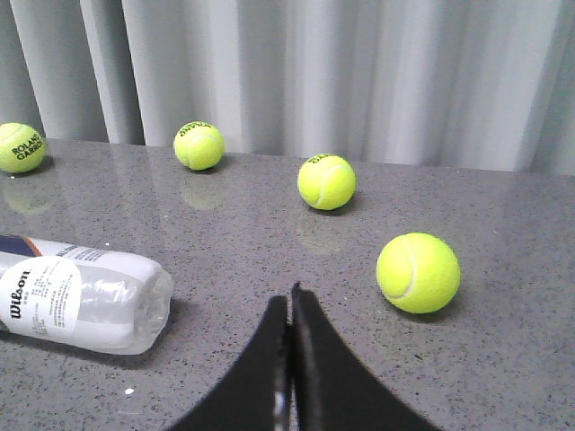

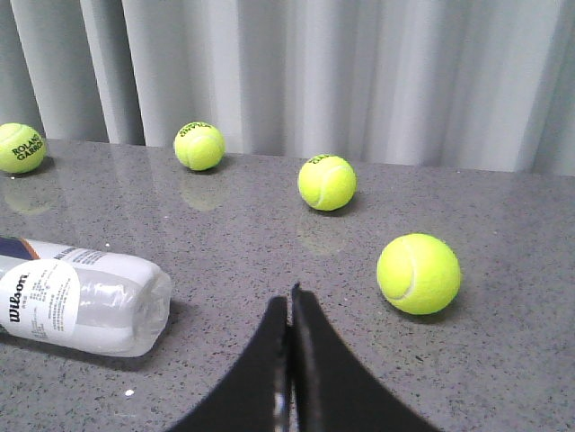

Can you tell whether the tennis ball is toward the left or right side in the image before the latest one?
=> right
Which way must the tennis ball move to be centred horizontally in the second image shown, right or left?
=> left
